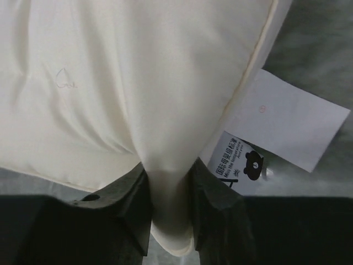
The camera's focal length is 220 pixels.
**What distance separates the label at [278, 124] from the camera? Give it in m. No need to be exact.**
Roughly 0.17 metres

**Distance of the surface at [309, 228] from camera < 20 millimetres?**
No

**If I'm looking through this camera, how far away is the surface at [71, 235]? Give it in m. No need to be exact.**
Roughly 0.04 metres

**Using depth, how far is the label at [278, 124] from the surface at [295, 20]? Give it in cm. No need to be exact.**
Roughly 7 centimetres

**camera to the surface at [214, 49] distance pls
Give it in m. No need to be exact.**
Roughly 0.11 metres

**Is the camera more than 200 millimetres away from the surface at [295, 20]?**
No

